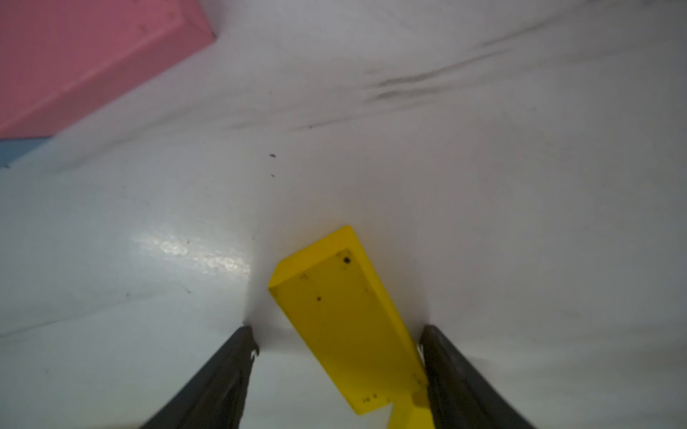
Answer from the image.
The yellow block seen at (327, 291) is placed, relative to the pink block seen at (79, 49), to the right in this shot.
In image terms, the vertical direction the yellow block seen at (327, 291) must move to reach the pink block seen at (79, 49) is up.
